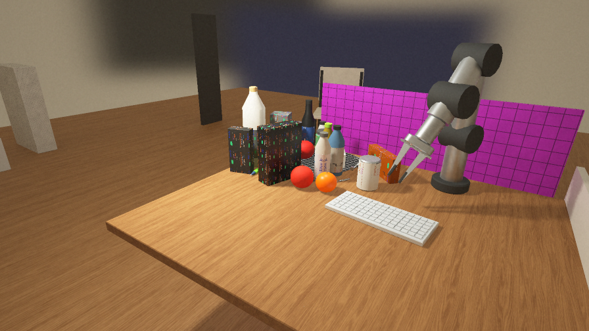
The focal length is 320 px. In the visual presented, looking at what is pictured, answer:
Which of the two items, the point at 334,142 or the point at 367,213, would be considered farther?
the point at 334,142

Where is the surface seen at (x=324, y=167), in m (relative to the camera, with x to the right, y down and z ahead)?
(0.107, 0.008, 1.151)

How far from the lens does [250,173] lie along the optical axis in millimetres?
1230

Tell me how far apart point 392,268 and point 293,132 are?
0.57m

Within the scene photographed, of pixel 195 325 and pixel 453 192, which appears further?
pixel 195 325

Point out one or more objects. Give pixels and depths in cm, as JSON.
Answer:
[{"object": "bottle", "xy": [308, 123], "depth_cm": 143.3}, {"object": "box", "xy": [240, 150], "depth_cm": 120.2}]

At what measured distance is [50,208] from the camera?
2.19m

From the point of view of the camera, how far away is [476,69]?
94.1 cm

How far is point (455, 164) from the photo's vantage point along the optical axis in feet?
3.58

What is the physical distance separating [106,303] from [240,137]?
0.99m

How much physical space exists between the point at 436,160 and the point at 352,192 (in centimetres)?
70.0

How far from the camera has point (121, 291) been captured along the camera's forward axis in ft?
4.94

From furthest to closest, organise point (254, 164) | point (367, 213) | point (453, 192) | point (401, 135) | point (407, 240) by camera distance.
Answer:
point (401, 135), point (254, 164), point (453, 192), point (367, 213), point (407, 240)

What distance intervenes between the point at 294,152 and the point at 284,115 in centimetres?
20.8

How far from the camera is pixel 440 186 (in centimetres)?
111.9

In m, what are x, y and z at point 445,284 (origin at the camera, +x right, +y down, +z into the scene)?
(0.328, 0.258, 0.701)

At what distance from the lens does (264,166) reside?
1.12 metres

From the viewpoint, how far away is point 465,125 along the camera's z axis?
1038 mm
